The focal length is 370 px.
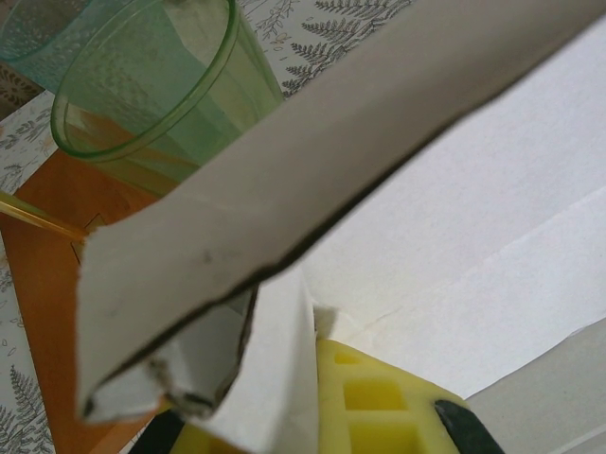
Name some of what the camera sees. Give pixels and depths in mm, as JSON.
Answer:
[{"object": "green tumbler", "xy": [152, 85], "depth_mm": 173}, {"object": "orange block", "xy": [46, 284], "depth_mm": 217}, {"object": "blue tumbler", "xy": [37, 29], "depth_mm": 163}]

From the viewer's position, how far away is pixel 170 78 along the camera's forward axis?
176mm

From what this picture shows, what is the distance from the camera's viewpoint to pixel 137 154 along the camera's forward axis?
4.58 inches

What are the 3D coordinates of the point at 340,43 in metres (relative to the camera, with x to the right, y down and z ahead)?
(0.021, -0.113, 0.226)

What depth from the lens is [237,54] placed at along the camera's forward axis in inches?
4.67

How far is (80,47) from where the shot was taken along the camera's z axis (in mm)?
154

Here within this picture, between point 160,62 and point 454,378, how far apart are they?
0.585ft

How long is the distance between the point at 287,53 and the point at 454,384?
0.707 ft

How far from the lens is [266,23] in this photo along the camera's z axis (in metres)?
0.266

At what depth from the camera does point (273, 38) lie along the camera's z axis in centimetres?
25.6

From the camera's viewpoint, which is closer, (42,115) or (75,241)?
(75,241)

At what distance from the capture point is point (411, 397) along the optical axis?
0.209 feet

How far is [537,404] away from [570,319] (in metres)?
0.031

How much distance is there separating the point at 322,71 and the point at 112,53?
116 mm

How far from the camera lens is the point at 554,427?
120 mm

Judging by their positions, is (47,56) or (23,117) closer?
(47,56)

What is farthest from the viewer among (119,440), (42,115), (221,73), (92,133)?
(42,115)

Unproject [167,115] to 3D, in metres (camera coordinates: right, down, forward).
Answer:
(-0.042, -0.033, 0.110)
